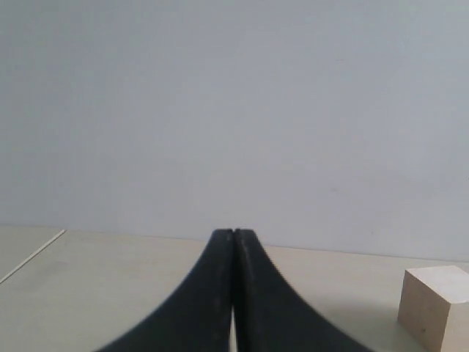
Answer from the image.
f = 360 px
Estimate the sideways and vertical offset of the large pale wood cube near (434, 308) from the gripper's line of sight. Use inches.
right 9.5 inches, down 9.8 inches
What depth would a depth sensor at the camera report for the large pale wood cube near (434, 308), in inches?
17.3 inches
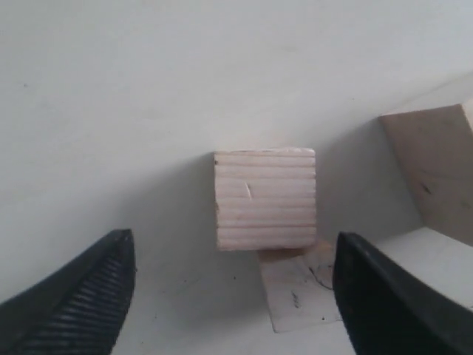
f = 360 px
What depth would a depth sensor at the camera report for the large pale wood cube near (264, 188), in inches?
7.0 inches
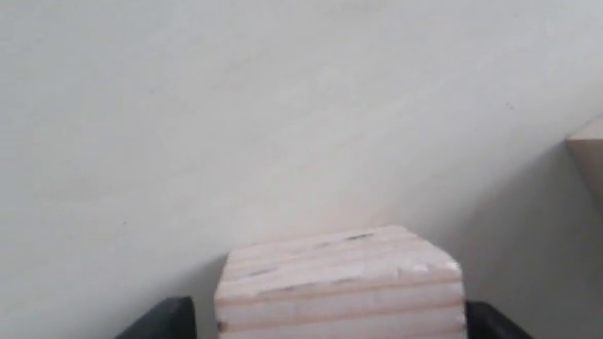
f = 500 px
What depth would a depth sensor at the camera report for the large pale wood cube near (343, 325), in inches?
4.0 inches
